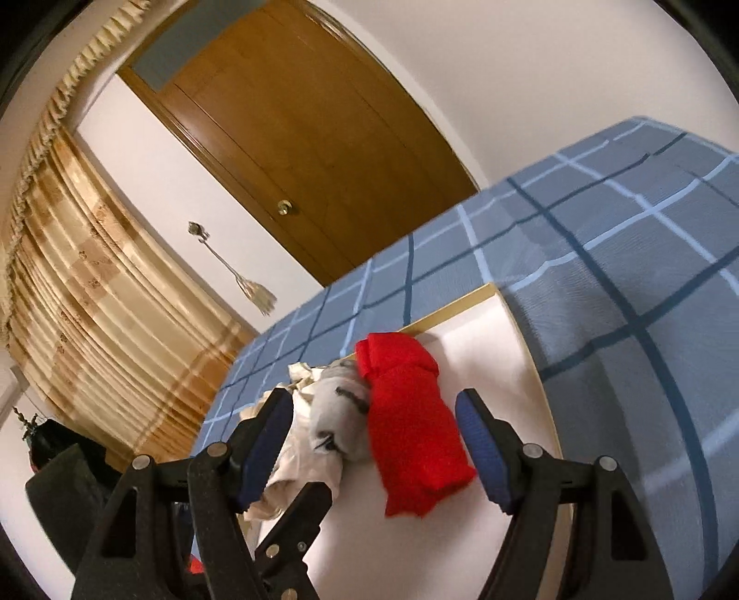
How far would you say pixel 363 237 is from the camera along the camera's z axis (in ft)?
4.205

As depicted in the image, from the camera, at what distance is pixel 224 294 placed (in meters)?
1.296

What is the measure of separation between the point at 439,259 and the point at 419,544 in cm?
33.5

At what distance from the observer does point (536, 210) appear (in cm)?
29.5

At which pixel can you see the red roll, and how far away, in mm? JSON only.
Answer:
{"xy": [416, 425], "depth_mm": 165}

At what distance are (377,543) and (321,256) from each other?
1248 millimetres

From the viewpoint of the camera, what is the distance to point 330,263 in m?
1.321

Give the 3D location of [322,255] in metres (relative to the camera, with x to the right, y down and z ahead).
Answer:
(-0.232, -0.296, 1.294)

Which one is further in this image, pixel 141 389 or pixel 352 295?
pixel 141 389

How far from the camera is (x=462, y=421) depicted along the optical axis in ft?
0.325

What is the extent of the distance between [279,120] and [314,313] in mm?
988

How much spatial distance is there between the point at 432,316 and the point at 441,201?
115.9 centimetres

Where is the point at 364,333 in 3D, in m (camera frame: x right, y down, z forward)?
(-0.011, 0.020, 0.376)

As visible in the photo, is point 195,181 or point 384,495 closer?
point 384,495

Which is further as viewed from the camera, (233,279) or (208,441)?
(233,279)

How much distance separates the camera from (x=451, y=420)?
0.172 meters

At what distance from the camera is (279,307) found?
4.548ft

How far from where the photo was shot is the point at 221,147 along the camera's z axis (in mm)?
971
